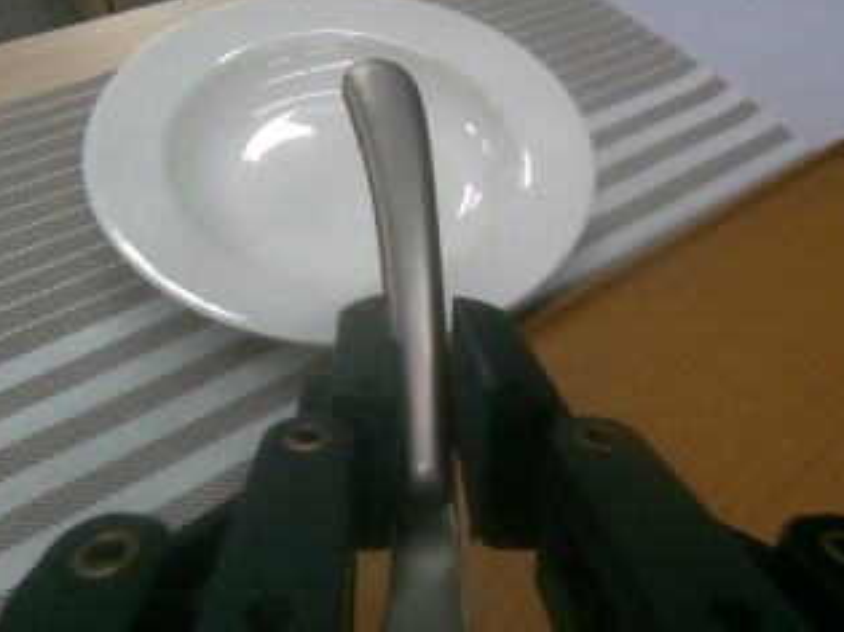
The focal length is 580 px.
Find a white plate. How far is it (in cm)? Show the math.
Position in the image: (223, 167)
Edges: (94, 208), (578, 114)
Span in pixels = √((578 − 94)² + (208 − 114)²) = 493 px
Real span ≈ 20.6 cm
Distance from the camera = focal length × real span / span in pixels = 580 × 20.6 / 493 = 24.2 cm
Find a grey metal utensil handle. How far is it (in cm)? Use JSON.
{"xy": [381, 92], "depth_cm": 12.1}
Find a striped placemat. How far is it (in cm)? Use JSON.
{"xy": [49, 403], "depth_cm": 20.7}
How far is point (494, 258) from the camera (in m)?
0.221
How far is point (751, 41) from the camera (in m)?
0.364
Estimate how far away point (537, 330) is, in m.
0.229
